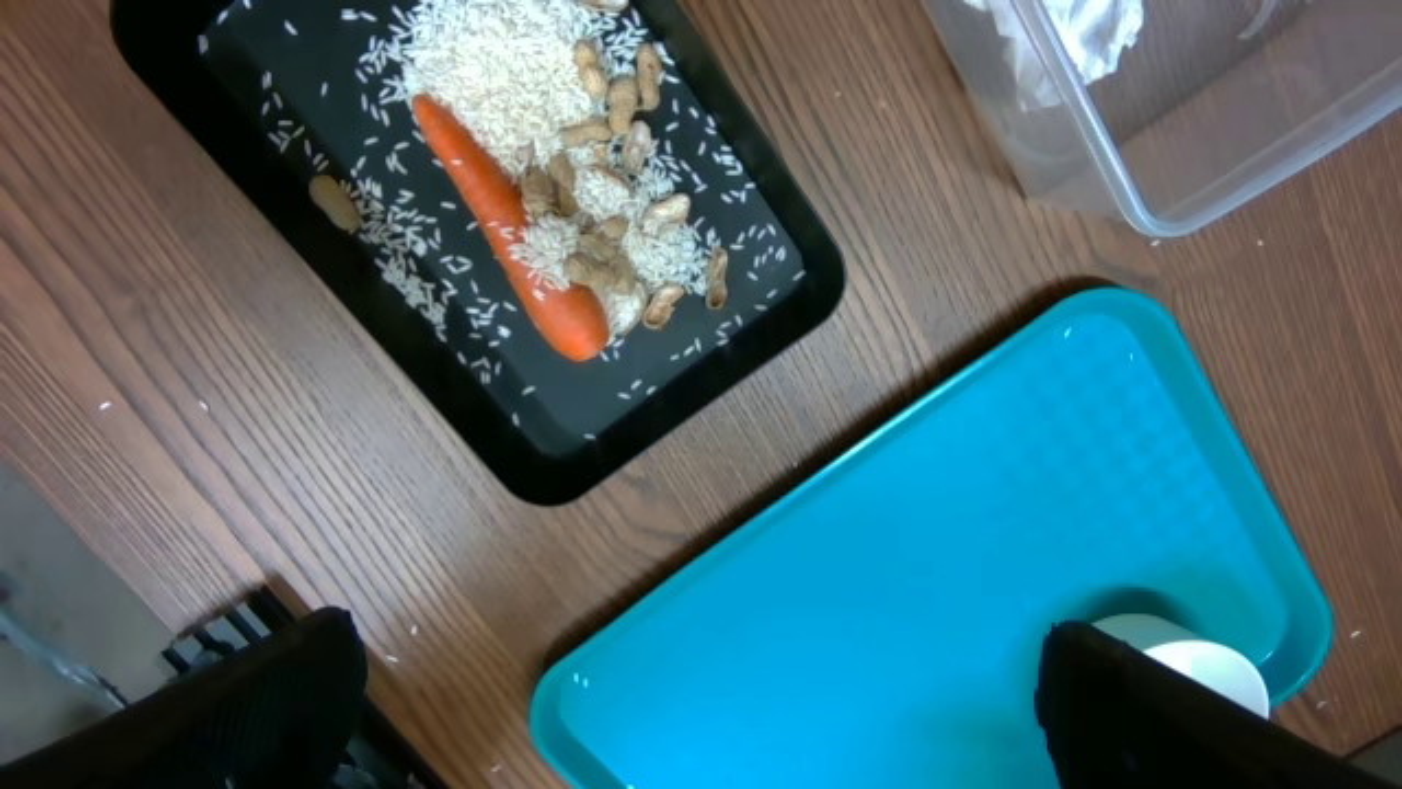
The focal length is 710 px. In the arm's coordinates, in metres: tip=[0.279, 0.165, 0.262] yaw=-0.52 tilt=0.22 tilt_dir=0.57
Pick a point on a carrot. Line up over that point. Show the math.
Carrot: pixel (566, 314)
Going straight down, the gripper lands at: (646, 327)
Error right in the picture: about -0.038 m
Error up in the picture: about 0.010 m
Picture right, in the arm's axes = (cos(yaw), sin(yaw)) = (cos(-0.52), sin(-0.52)) = (0.868, -0.497)
Picture up, in the arm's axes = (-sin(yaw), cos(yaw)) = (0.497, 0.868)
Move = error right * picture right + error up * picture up = -0.038 * (0.868, -0.497) + 0.010 * (0.497, 0.868) = (-0.028, 0.028) m
New position = tip + move = (0.279, 0.165) + (-0.028, 0.028) = (0.251, 0.193) m
Length of the move = sqrt((-0.028)^2 + 0.028^2) = 0.040 m
Lined up to begin with (within 0.02 m)? 0.040 >= 0.02, so no
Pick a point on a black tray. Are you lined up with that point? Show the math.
Black tray: pixel (557, 417)
Going straight down, the gripper lands at: (646, 327)
Error right in the picture: about -0.046 m
Error up in the picture: about -0.047 m
Picture right, in the arm's axes = (cos(yaw), sin(yaw)) = (cos(-0.52), sin(-0.52)) = (0.868, -0.497)
Picture up, in the arm's axes = (-sin(yaw), cos(yaw)) = (0.497, 0.868)
Move = error right * picture right + error up * picture up = -0.046 * (0.868, -0.497) + (-0.047) * (0.497, 0.868) = (-0.063, -0.018) m
New position = tip + move = (0.279, 0.165) + (-0.063, -0.018) = (0.216, 0.147) m
Length of the move = sqrt((-0.063)^2 + (-0.018)^2) = 0.066 m
Lined up (within 0.02 m)? 0.066 >= 0.02, so no
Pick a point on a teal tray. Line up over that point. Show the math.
Teal tray: pixel (1054, 500)
Going straight down, the gripper lands at: (646, 327)
Error right in the picture: about 0.228 m
Error up in the picture: about -0.100 m
Picture right, in the arm's axes = (cos(yaw), sin(yaw)) = (cos(-0.52), sin(-0.52)) = (0.868, -0.497)
Picture up, in the arm's axes = (-sin(yaw), cos(yaw)) = (0.497, 0.868)
Move = error right * picture right + error up * picture up = 0.228 * (0.868, -0.497) + (-0.100) * (0.497, 0.868) = (0.148, -0.200) m
New position = tip + move = (0.279, 0.165) + (0.148, -0.200) = (0.427, -0.035) m
Length of the move = sqrt(0.148^2 + (-0.200)^2) = 0.249 m
Lined up to begin with (within 0.02 m)? 0.249 >= 0.02, so no
